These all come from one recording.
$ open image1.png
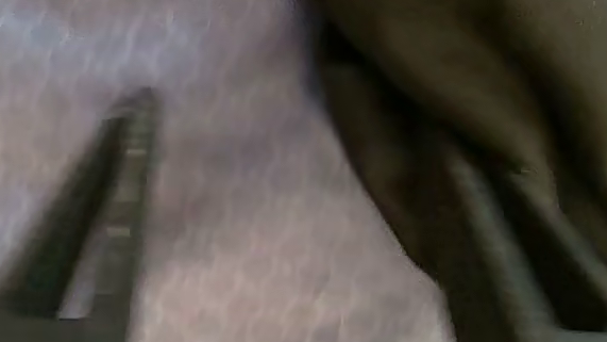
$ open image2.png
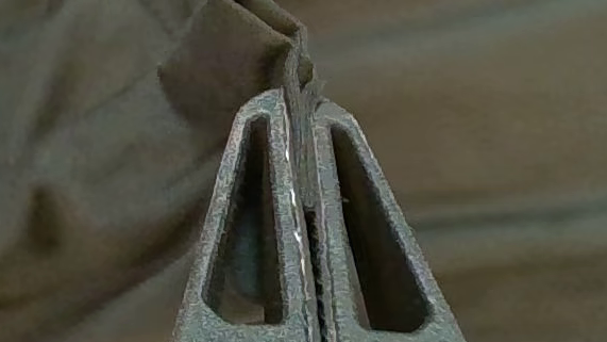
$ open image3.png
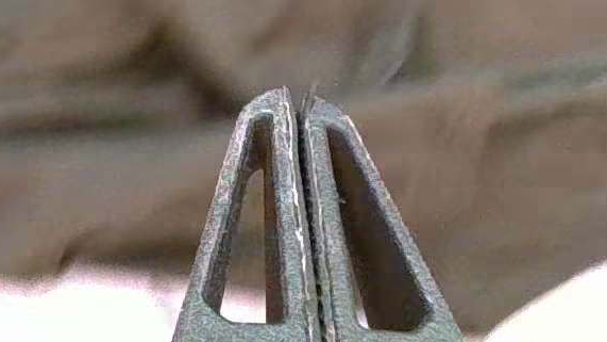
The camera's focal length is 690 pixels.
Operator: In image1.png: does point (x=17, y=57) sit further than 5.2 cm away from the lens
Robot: Yes
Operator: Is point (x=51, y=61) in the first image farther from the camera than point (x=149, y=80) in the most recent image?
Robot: No
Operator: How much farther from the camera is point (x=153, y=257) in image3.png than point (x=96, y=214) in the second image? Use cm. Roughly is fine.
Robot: 5 cm
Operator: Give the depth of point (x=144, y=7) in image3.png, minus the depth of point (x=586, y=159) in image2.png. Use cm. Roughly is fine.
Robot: -4 cm
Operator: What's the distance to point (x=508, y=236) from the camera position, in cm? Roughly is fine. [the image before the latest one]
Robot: 27 cm
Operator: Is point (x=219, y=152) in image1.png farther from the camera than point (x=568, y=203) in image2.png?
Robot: No
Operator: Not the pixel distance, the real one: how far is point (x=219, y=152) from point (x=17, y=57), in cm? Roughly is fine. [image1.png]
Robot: 4 cm
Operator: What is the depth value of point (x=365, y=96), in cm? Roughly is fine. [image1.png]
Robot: 12 cm
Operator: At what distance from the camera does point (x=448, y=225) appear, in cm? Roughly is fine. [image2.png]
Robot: 26 cm
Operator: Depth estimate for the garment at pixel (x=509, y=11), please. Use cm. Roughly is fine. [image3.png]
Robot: 29 cm
